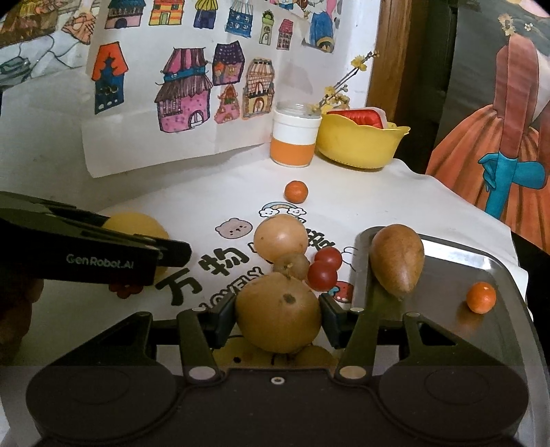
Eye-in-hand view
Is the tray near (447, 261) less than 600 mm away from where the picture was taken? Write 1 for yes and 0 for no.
1
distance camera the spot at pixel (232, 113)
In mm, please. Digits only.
341
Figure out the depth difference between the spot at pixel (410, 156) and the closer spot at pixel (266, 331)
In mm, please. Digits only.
619
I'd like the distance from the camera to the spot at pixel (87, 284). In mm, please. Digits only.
173
